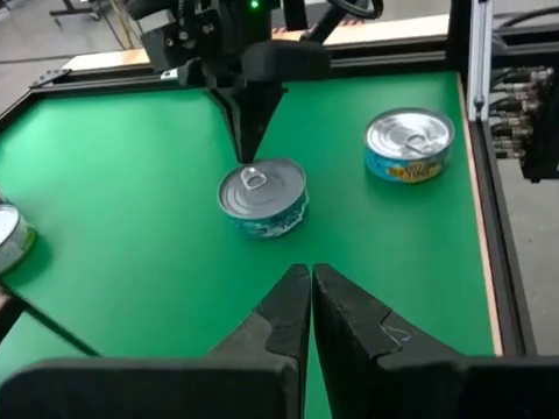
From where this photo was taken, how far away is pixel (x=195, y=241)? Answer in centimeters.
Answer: 37.1 centimeters
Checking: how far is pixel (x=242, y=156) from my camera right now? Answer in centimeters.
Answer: 35.8 centimeters
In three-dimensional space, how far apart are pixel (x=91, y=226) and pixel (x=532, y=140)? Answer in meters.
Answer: 0.596 meters
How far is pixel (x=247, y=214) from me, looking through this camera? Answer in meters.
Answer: 0.339 meters
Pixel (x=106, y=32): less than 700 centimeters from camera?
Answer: yes
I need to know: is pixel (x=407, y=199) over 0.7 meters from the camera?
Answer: no
